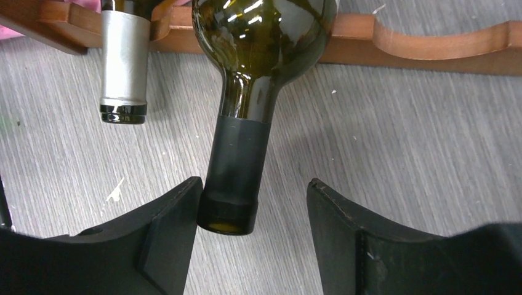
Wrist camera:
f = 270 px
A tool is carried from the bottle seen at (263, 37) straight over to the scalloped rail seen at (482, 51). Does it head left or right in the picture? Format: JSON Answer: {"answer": "right"}
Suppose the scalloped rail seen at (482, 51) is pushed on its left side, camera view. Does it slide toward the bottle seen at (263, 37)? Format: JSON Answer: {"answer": "no"}
